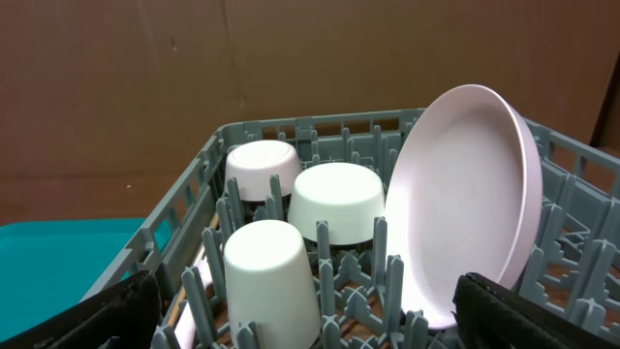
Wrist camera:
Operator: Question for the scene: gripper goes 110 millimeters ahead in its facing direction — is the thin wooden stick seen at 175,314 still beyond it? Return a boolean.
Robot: True
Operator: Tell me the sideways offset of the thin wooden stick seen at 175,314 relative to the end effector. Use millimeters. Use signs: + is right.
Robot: -126
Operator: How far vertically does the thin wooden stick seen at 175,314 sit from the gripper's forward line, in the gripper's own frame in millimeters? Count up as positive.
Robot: -175
